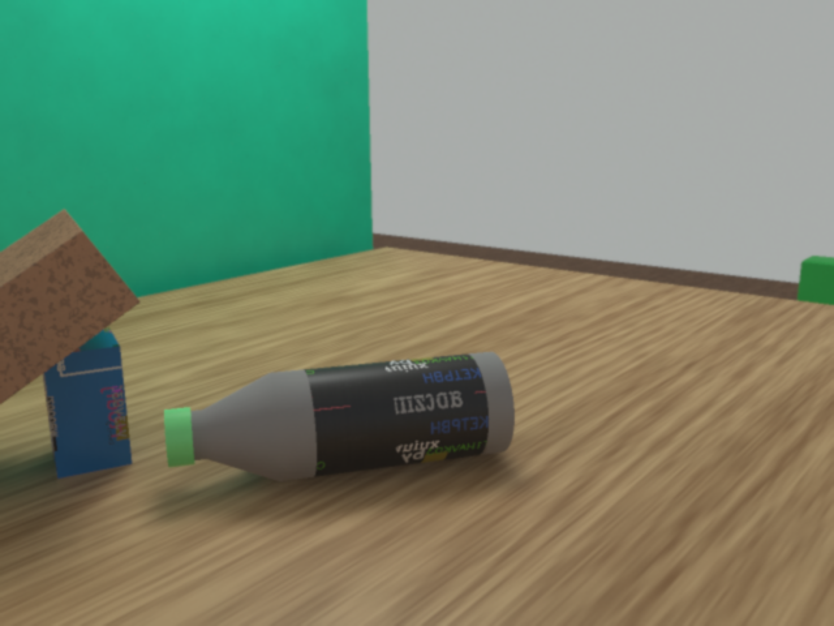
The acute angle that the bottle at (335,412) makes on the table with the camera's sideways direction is 16 deg.
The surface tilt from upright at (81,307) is 0 deg.
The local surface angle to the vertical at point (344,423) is 17 deg.
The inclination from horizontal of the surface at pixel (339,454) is 73 deg.
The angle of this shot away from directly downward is 76 deg.
